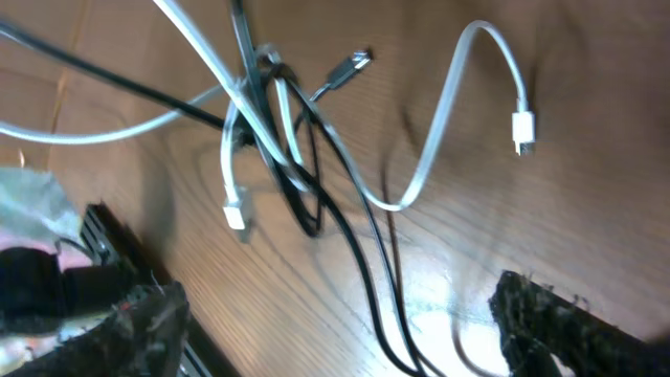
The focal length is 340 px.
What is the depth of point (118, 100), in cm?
56.1
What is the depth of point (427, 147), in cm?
23.4
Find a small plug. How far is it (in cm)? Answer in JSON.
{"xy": [521, 116], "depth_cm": 19.7}
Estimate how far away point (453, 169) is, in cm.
22.2
